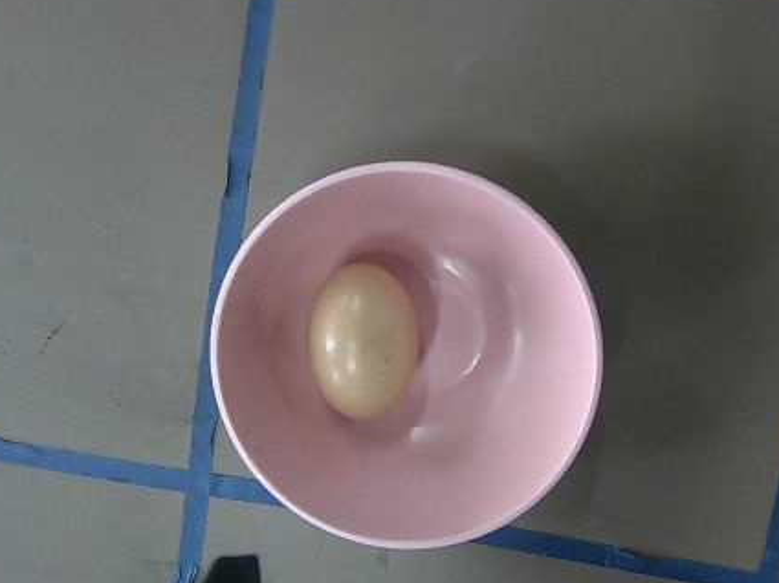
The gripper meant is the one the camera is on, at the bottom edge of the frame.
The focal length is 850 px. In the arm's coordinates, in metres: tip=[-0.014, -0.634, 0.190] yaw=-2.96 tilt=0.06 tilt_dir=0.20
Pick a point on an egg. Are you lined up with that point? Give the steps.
Egg: pixel (363, 330)
Going straight down, the gripper lands at: (507, 367)
Offset right in the picture ≈ -0.053 m
Offset up in the picture ≈ 0.018 m
Picture right, in the arm's axes = (cos(yaw), sin(yaw)) = (cos(-2.96), sin(-2.96)) = (-0.984, -0.181)
Picture up, in the arm's axes = (-sin(yaw), cos(yaw)) = (0.181, -0.984)
Move = offset right × picture right + offset up × picture up = -0.053 × (-0.984, -0.181) + 0.018 × (0.181, -0.984) = (0.055, -0.008) m
New position = tip + move = (-0.014, -0.634) + (0.055, -0.008) = (0.041, -0.642) m
Distance to move = √(0.055² + (-0.008)²) = 0.056 m
Lined up (within 0.02 m)? 0.056 ≥ 0.02, so no
